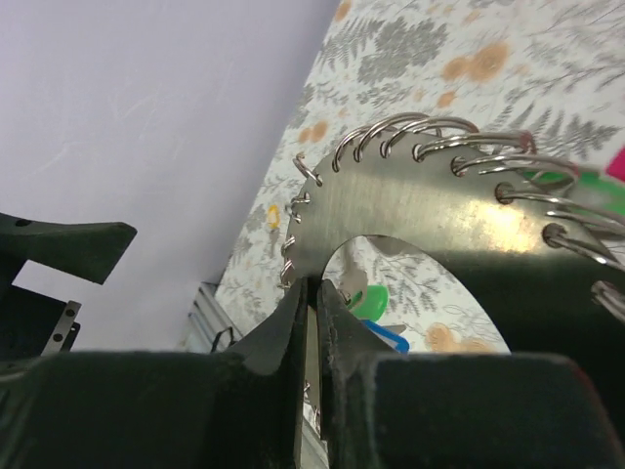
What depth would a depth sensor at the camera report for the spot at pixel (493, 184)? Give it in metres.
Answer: 0.095 m
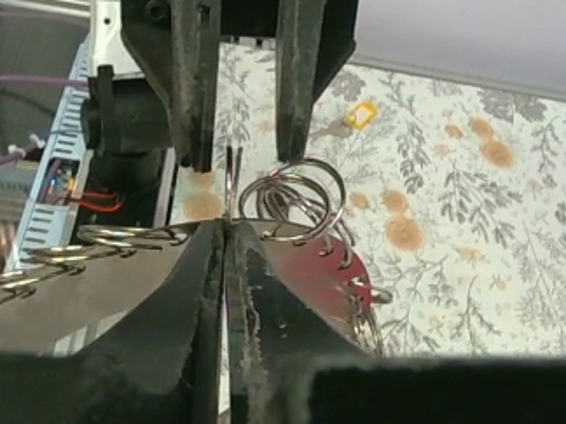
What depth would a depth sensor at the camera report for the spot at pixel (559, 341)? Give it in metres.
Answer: 0.667 m
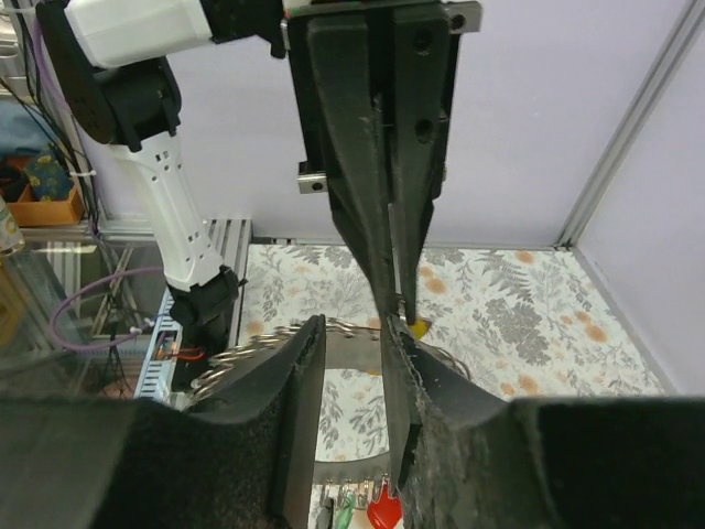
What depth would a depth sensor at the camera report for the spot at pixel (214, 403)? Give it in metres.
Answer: 0.074 m
